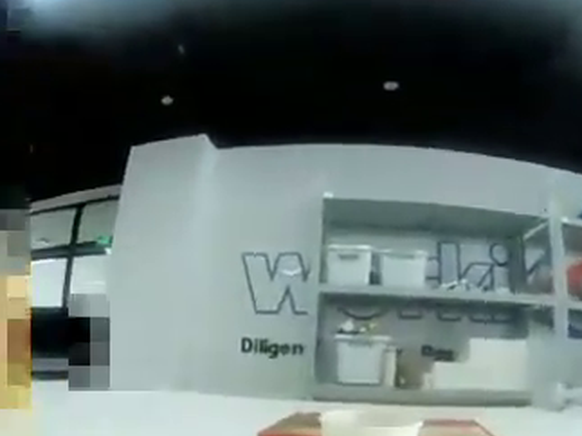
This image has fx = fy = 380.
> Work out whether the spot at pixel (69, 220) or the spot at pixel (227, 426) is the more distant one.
The spot at pixel (69, 220).
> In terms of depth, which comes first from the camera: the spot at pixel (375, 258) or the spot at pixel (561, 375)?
The spot at pixel (561, 375).
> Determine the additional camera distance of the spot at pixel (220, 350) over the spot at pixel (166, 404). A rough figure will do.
Approx. 1.9 metres.
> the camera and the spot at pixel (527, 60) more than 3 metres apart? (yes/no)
No.
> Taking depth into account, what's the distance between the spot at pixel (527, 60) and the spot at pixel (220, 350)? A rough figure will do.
Approx. 3.0 metres.
